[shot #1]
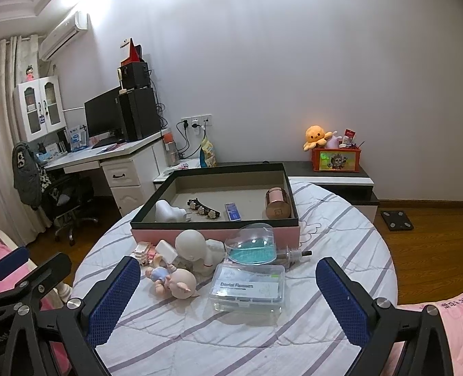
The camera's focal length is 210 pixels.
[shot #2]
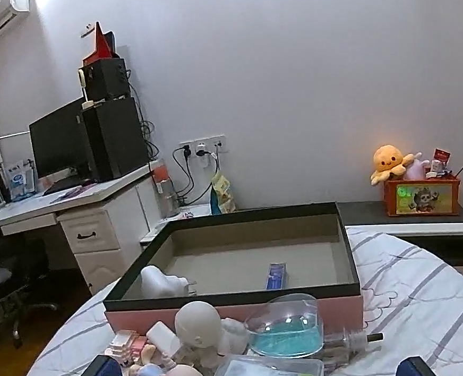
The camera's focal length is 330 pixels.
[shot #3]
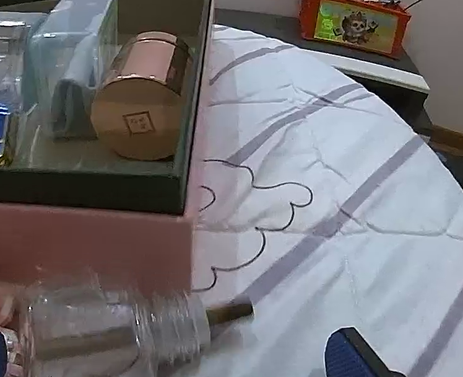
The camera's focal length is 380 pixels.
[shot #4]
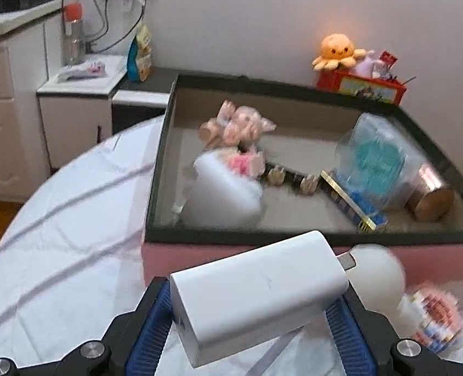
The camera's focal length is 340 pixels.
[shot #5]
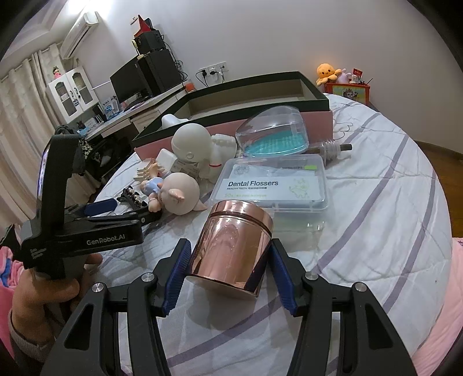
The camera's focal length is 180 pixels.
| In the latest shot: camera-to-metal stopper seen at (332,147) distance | 0.15m |
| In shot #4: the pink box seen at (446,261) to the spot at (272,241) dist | 0.15m |
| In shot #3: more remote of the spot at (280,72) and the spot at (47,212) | the spot at (280,72) |
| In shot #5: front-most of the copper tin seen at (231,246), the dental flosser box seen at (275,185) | the copper tin |
